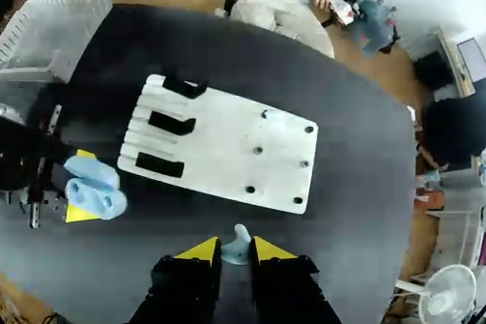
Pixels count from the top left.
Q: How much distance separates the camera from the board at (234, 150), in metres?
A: It's 0.303m away.
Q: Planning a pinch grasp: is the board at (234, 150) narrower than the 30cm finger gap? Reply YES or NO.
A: YES
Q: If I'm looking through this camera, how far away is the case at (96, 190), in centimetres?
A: Approximately 12.4cm.
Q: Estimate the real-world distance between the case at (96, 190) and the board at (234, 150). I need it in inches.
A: Best guess: 8.2in.
